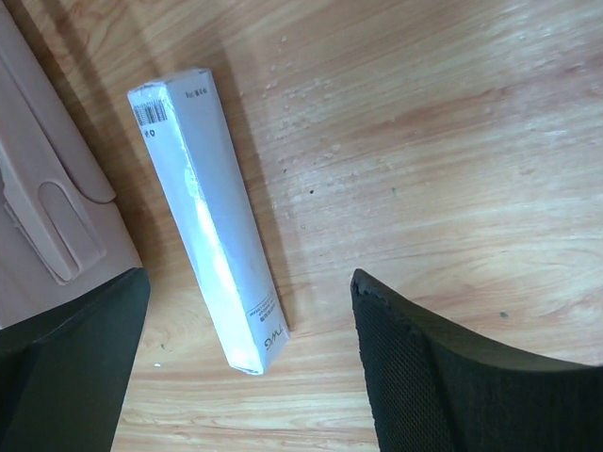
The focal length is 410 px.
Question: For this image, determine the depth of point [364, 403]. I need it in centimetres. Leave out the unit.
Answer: 26.4

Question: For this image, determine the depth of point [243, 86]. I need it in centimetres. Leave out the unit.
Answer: 19.5

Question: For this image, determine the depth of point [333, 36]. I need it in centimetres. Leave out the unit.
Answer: 17.3

